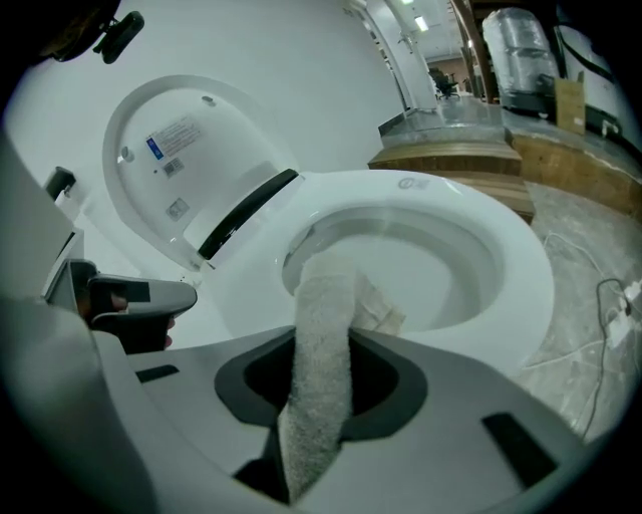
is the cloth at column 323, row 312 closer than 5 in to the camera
yes
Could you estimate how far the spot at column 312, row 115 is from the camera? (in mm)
approximately 640 mm
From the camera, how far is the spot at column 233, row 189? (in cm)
approximately 33.6 cm
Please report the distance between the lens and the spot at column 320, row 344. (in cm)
approximately 8.3 cm
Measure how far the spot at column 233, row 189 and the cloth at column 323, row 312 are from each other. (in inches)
approximately 15.4 in
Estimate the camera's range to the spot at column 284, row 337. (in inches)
approximately 3.2 in
